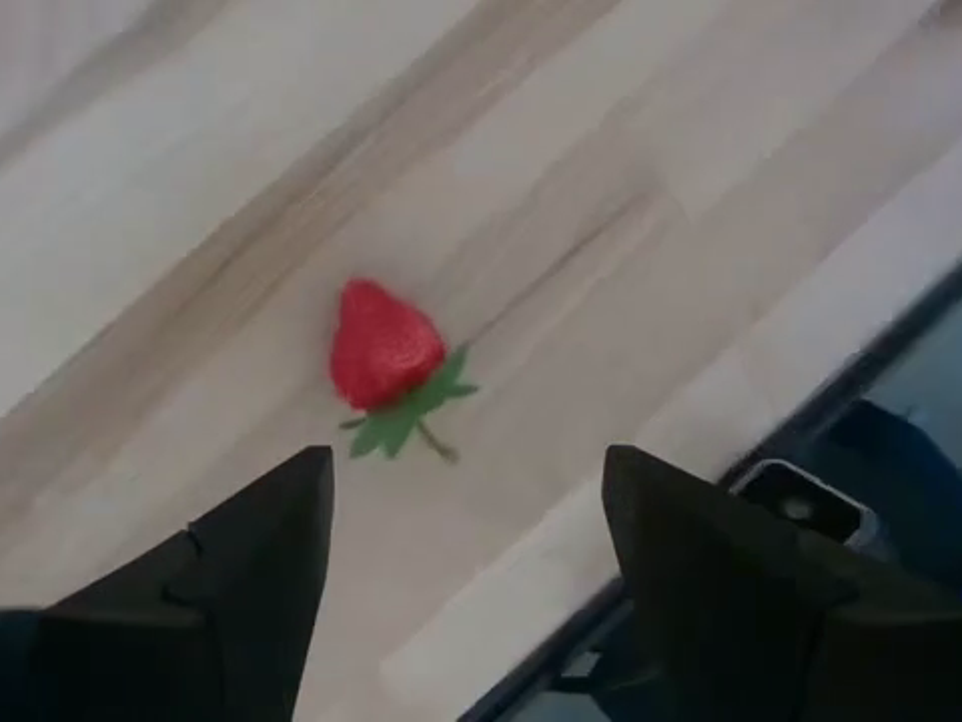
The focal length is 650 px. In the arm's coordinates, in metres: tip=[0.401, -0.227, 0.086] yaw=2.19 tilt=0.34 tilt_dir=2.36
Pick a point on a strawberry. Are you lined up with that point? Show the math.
Strawberry: pixel (383, 351)
Spot straight below the gripper: (379, 378)
Gap right in the image ≈ 0.001 m
Gap up in the image ≈ 0.007 m
Image right, in the arm's axes = (cos(yaw), sin(yaw)) = (cos(2.19), sin(2.19)) = (-0.580, 0.814)
Image up, in the arm's axes = (-sin(yaw), cos(yaw)) = (-0.814, -0.580)
Move = gap right × image right + gap up × image up = 0.001 × (-0.580, 0.814) + 0.007 × (-0.814, -0.580) = (-0.006, -0.003) m
Goal = tip + move = (0.401, -0.227) + (-0.006, -0.003) = (0.395, -0.230) m
Length of the move = √((-0.006)² + (-0.003)²) = 0.007 m
Lined up (within 0.02 m)? 0.007 < 0.02, so yes
